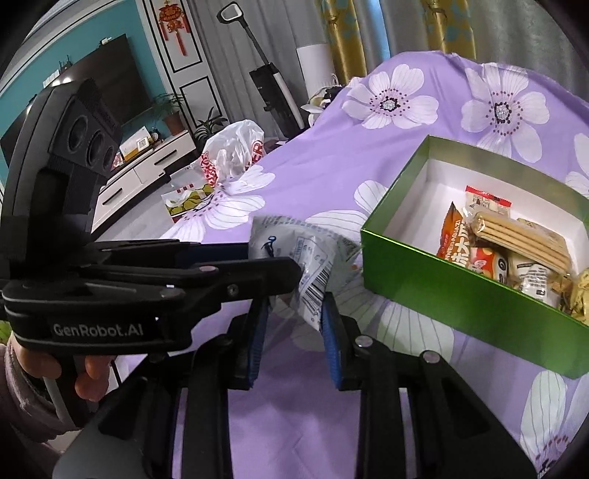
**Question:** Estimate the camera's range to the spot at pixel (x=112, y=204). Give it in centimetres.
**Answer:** Approximately 145.9 cm.

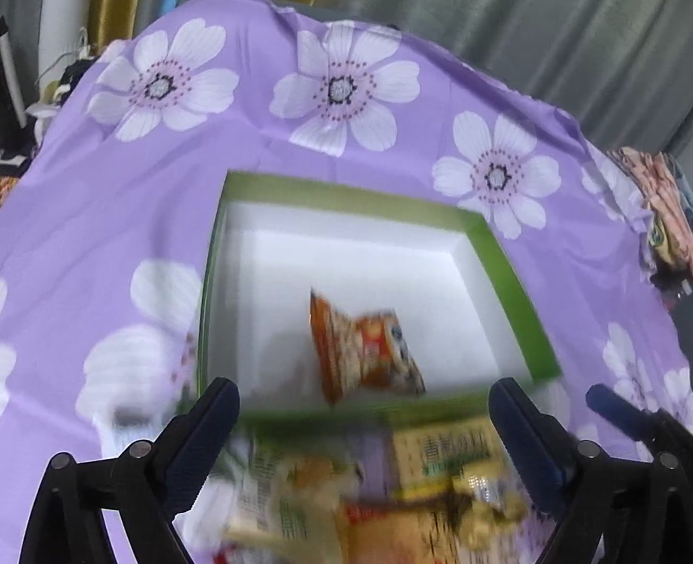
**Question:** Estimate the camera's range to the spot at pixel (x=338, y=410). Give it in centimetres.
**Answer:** Approximately 15.7 cm.

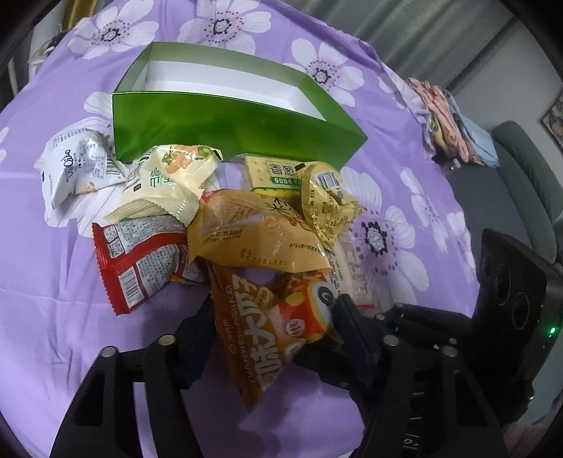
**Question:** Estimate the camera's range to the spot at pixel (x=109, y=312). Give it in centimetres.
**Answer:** Approximately 9.5 cm.

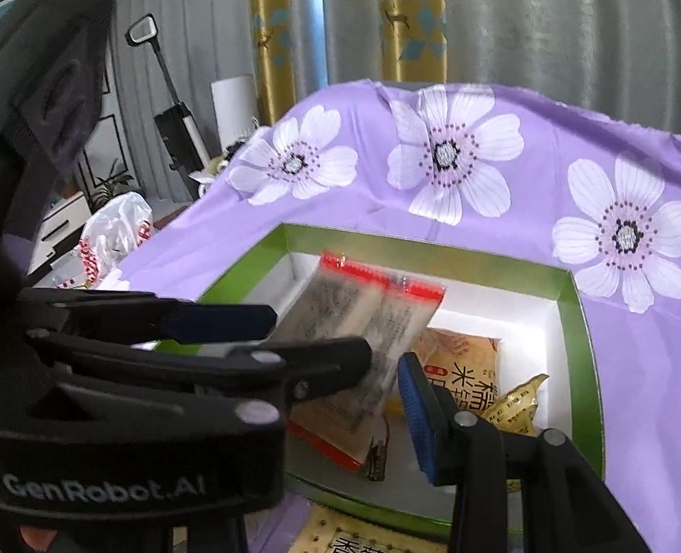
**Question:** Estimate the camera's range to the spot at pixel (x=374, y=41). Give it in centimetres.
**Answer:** Approximately 75.3 cm.

